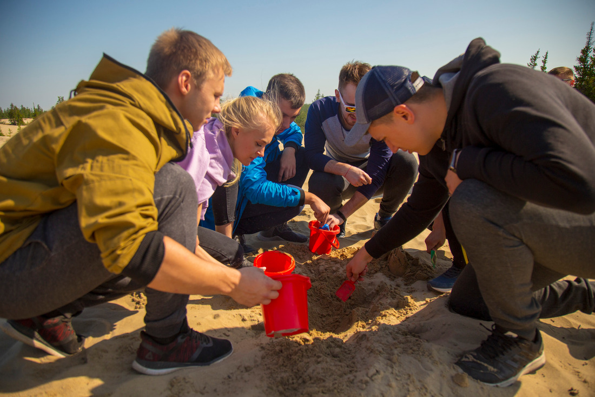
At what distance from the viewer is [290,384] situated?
58.6 inches

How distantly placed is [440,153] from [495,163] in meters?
0.64

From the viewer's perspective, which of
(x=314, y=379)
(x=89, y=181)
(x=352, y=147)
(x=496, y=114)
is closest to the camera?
(x=89, y=181)

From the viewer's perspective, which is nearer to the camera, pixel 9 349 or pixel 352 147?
pixel 9 349

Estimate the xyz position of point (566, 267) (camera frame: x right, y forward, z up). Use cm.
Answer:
(112, 139, -29)

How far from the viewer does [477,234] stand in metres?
1.41

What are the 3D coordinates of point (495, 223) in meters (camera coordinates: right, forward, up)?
(0.81, 1.37, -0.10)

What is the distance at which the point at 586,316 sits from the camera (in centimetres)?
197

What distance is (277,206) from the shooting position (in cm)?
296

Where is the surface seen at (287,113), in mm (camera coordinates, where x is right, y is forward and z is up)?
(-105, 3514, 894)

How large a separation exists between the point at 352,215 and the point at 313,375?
267 cm

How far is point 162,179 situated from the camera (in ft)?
4.56

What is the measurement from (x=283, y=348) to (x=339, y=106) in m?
2.63

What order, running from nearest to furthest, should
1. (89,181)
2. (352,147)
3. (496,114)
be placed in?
(89,181) → (496,114) → (352,147)

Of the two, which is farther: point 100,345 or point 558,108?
point 100,345

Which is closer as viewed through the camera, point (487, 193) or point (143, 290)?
point (487, 193)

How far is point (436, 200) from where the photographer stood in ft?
7.16

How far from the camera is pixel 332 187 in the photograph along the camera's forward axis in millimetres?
3338

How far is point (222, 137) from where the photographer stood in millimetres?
2424

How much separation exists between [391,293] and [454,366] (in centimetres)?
83

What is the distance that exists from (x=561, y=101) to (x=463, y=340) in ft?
3.94

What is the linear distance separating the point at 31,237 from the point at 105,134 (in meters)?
0.52

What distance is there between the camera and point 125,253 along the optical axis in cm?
107
